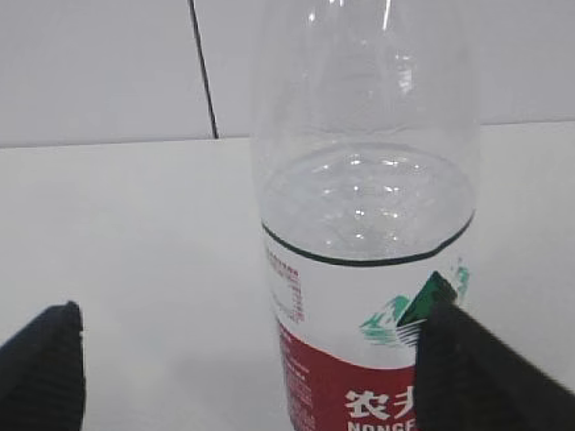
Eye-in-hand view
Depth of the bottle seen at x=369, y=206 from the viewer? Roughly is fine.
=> 17 cm.
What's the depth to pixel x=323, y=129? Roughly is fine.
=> 16 cm.
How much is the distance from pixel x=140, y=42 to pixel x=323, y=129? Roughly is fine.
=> 37 cm.
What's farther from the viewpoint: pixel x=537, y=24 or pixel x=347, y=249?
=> Pixel x=537, y=24.
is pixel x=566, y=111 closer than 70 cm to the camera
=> Yes.
